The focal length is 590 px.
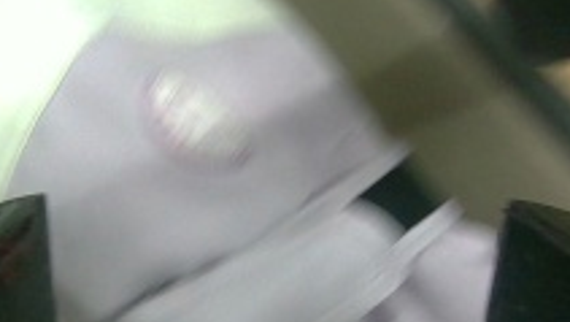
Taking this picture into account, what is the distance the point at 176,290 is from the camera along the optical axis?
0.380 feet

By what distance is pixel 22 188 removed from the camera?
0.12 meters

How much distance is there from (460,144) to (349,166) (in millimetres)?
42

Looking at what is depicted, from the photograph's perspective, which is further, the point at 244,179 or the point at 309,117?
the point at 309,117

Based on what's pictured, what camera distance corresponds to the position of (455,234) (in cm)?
15.6

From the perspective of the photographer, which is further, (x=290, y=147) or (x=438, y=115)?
(x=438, y=115)

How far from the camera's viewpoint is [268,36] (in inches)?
6.77

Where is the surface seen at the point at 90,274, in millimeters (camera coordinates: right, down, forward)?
(-42, 25, 122)

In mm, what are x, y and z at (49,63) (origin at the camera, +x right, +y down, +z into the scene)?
(-55, -23, 135)

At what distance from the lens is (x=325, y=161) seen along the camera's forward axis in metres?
0.16

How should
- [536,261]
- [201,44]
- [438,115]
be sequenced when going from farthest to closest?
[438,115], [201,44], [536,261]

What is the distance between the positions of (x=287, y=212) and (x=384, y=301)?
0.101ft

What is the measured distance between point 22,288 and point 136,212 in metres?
0.05

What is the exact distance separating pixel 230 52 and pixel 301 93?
0.073 feet

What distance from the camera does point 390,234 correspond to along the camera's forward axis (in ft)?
0.47

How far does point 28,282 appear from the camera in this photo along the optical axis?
0.08 metres

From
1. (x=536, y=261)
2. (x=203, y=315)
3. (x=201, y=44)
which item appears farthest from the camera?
(x=201, y=44)

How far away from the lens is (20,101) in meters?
0.13

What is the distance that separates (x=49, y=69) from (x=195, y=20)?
4.6 centimetres

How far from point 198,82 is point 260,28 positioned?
0.03 m

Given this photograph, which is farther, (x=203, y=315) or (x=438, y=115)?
(x=438, y=115)

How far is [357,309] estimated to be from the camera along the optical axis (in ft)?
0.42

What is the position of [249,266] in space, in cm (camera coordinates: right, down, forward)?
(-0.8, 2.3, 12.7)
